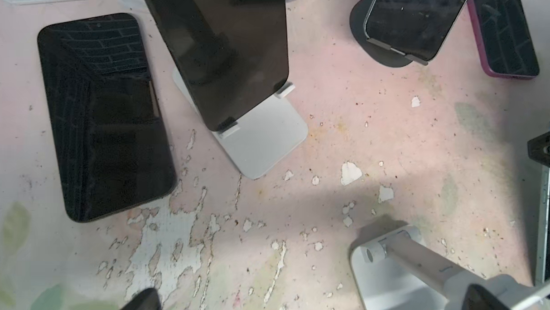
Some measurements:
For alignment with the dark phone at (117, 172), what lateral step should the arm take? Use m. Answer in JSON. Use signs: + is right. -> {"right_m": -0.137}
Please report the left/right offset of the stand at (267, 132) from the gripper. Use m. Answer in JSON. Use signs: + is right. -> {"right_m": -0.031}
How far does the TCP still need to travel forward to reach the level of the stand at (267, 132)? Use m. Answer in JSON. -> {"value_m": 0.161}
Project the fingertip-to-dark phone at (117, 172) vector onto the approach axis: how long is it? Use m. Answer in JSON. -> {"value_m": 0.124}
